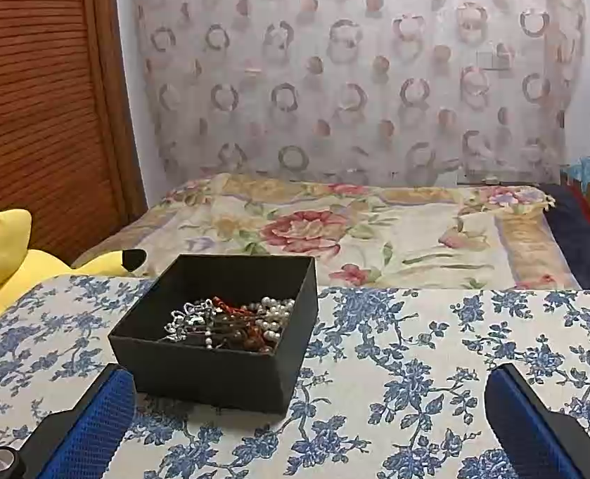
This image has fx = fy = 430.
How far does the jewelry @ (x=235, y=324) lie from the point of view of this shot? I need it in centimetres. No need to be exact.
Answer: 33 centimeters
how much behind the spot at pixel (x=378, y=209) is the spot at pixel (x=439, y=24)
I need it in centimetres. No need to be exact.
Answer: 48 centimeters
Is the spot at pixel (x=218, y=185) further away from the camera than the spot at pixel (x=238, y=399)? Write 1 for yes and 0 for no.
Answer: 1
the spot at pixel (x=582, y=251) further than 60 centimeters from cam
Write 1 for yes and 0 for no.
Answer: 1
